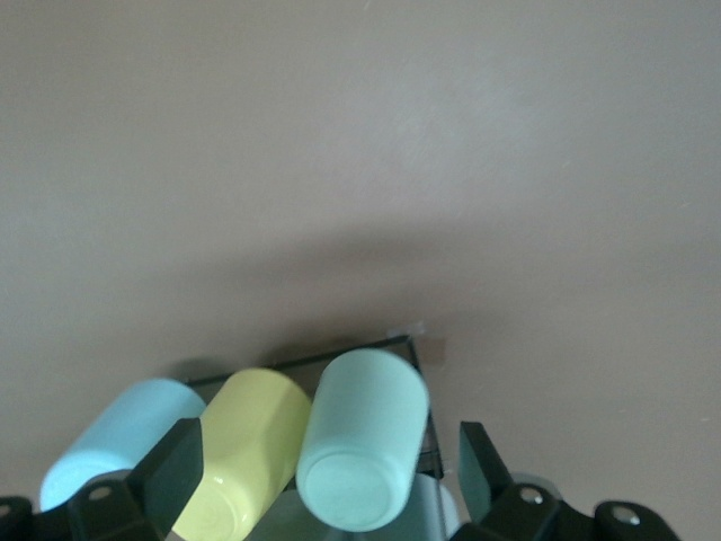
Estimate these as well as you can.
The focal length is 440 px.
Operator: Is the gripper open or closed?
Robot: The gripper is open, with its two fingers apart.
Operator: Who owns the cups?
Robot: I can't tell from the photo who owns the cups.
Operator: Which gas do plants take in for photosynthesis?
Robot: Carbon dioxide
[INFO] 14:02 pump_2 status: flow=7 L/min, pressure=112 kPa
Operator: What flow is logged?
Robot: The logged flow is 7 L/min.
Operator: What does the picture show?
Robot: Pastel blue, yellow and mint plastic cups sit on a black wire rack against a plain, light-coloured surface, with black gripper fingers at the bottom edge.
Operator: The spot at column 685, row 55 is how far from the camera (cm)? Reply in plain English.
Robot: Its depth is about 31.3 cm.
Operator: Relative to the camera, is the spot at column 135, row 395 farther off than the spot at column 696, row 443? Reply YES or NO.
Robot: NO
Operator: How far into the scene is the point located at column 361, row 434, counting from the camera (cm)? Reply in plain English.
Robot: About 21.4 cm from the camera.
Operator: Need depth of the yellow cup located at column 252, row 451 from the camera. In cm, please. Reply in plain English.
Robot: Maybe 23.6 cm.
